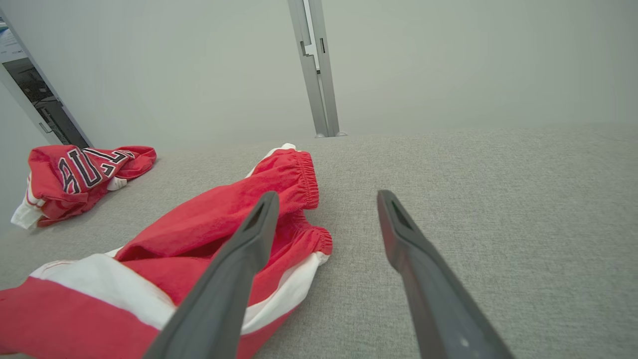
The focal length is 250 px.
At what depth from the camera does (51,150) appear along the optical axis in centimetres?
34.5

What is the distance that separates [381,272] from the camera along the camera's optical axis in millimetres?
195

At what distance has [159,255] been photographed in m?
0.194

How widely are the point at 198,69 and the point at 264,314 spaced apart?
0.785m

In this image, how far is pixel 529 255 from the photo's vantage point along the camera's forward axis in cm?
18.3

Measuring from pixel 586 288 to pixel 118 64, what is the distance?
1127 mm

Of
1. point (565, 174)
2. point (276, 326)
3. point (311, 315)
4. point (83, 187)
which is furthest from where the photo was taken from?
point (83, 187)

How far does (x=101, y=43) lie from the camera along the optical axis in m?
0.743

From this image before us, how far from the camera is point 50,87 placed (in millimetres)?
882

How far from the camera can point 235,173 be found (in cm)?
36.8

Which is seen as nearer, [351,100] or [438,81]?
[438,81]

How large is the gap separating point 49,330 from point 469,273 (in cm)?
29.6

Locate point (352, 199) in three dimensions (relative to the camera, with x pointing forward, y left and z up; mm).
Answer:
(270, -37, -23)

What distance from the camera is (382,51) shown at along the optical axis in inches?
23.82

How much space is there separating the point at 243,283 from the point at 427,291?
0.052 metres

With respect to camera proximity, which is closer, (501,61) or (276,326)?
(276,326)

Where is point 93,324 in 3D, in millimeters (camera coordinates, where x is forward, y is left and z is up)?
(155, 148, -96)

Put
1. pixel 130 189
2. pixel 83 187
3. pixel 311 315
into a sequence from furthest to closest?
pixel 130 189
pixel 83 187
pixel 311 315

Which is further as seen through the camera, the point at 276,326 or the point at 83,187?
the point at 83,187

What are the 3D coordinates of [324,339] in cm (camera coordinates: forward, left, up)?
(16.5, -0.3, -10.9)

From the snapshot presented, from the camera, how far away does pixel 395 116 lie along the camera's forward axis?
2.264 feet

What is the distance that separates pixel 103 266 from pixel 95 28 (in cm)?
92.2

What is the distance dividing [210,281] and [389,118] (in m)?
0.700
